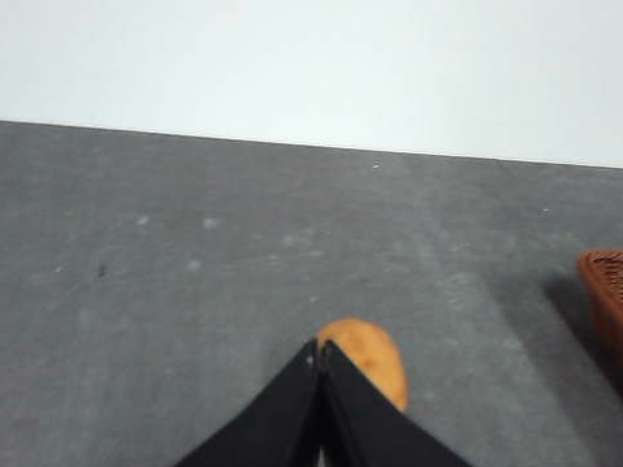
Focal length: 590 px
### How far is it from the spot at pixel (167, 226) over to the spot at pixel (566, 80) in m? Tell me briefly.
About 0.556 meters apart.

### What's the distance between the spot at pixel (614, 27) and the spot at pixel (349, 200) in m? Tell me briefly.
About 0.414 meters.

### Would you say the spot at pixel (167, 226) or the spot at pixel (349, 200) is farther from the camera? Tell me briefly.
The spot at pixel (349, 200), I'd say.

### How far is the spot at pixel (566, 80) from where the picture was taken in m? Tell me briefly.
0.783 meters or so.

### Distance of the spot at pixel (432, 160) from the lens in m? Answer in a sentence.
That's 0.805 meters.

